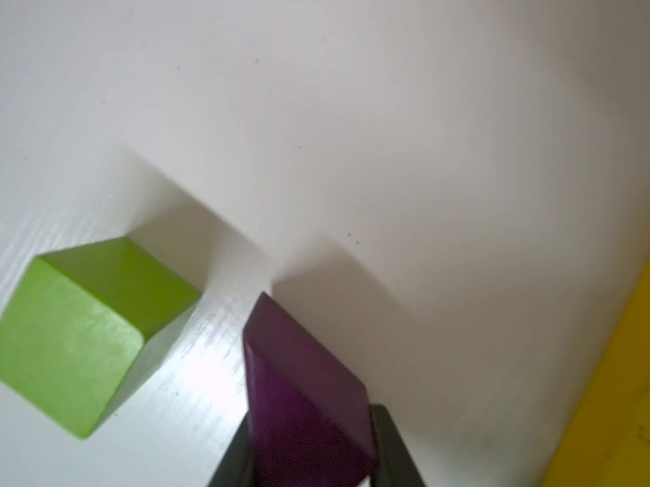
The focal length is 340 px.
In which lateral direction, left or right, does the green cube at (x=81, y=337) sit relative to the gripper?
left
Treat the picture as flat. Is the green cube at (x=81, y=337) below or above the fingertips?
above
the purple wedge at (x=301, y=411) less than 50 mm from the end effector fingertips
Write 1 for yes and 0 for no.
1
